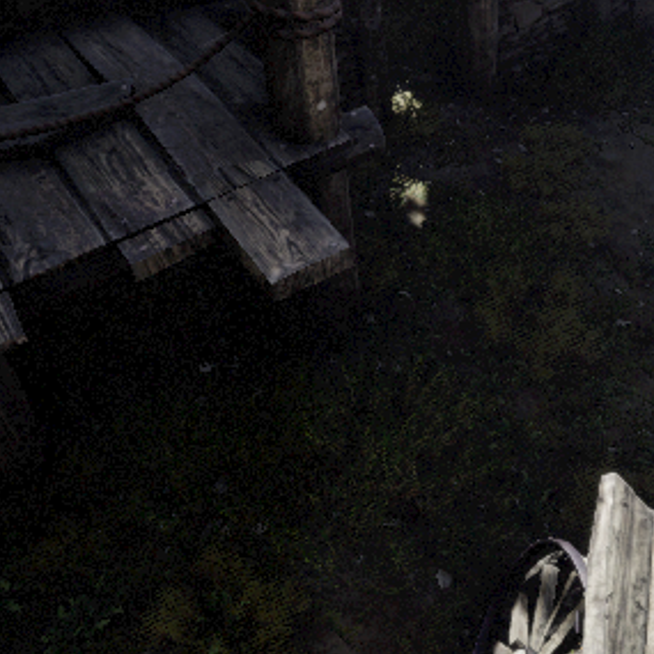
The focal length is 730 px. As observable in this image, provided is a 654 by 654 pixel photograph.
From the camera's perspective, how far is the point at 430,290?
609 cm

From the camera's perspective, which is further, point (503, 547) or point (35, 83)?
point (35, 83)

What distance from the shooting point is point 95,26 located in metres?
5.40

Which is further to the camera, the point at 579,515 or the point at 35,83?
the point at 35,83

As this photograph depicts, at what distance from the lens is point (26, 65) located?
201 inches

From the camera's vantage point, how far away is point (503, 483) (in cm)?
487

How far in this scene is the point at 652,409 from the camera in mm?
5181

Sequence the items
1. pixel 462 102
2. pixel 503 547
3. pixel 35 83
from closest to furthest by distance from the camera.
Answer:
pixel 503 547 → pixel 35 83 → pixel 462 102

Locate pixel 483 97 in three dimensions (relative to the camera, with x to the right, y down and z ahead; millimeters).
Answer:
(1834, -2672, 8119)

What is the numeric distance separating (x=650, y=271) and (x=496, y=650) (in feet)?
12.9

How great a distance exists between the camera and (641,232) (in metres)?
6.69

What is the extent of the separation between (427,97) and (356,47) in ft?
5.23

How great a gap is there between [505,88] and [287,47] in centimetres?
500

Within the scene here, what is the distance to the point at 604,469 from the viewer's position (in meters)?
4.73

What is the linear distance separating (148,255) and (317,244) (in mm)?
894

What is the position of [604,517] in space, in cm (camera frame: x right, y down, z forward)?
(115, 77, 297)

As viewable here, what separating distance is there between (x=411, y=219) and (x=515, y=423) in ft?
7.88

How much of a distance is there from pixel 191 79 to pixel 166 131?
570mm

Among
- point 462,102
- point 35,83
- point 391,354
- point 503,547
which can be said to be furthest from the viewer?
point 462,102

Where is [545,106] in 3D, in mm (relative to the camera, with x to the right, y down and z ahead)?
(2569, -2586, 8120)

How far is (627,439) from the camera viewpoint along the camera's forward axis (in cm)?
510

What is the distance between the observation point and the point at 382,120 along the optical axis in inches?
293
